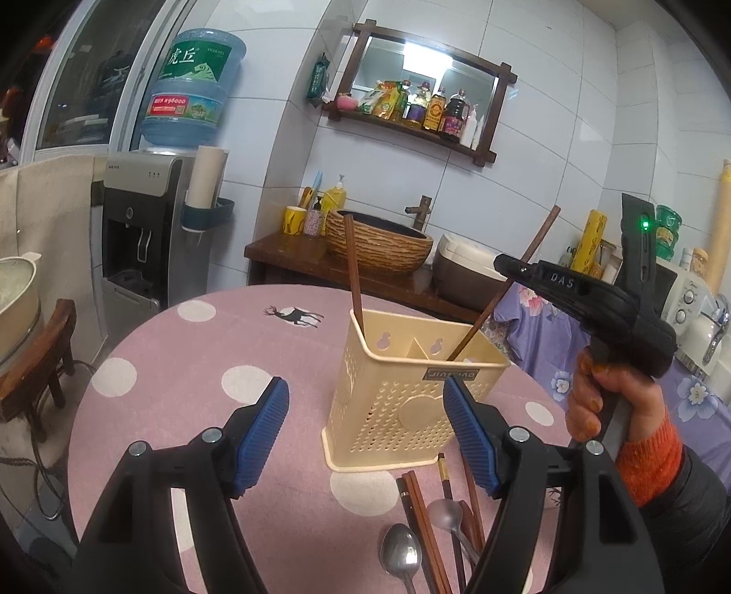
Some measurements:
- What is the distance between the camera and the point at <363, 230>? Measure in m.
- 0.803 m
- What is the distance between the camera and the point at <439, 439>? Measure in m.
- 0.263 m
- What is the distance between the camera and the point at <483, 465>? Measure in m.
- 0.072 m
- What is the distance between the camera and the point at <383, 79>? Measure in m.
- 0.938 m
